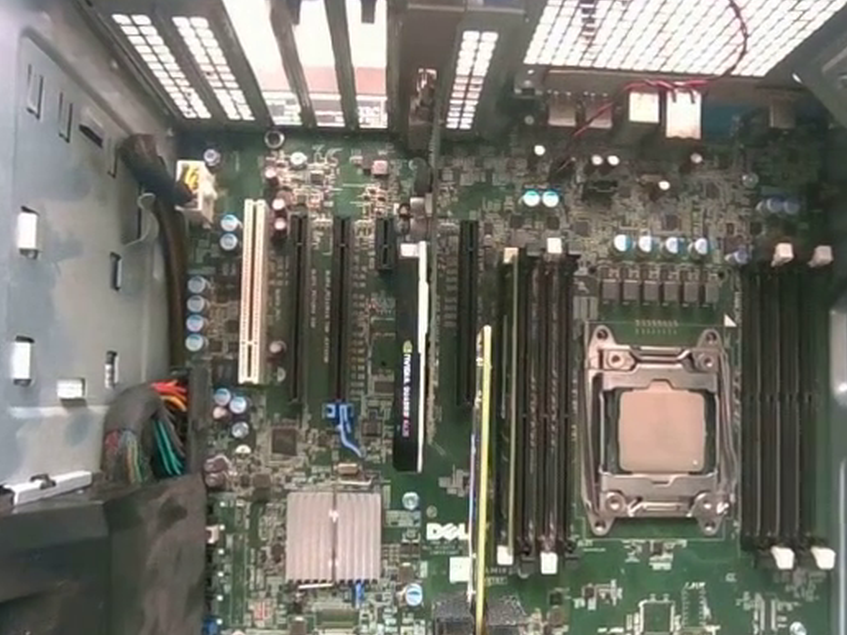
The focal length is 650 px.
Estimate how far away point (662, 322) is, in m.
0.327
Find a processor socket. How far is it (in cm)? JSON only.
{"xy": [663, 432], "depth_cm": 31.8}
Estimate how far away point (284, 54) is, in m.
0.250
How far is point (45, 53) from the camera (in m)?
0.198
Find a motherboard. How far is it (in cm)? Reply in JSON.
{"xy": [322, 614], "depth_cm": 31.1}
